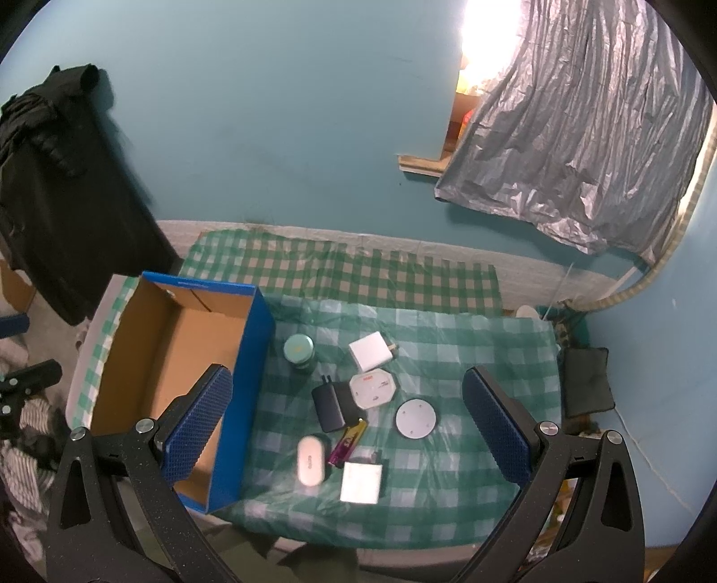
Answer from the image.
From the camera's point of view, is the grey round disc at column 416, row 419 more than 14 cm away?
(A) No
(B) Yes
B
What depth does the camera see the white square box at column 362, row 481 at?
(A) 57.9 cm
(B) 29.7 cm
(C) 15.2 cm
B
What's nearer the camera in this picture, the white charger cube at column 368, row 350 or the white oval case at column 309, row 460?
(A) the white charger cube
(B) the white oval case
B
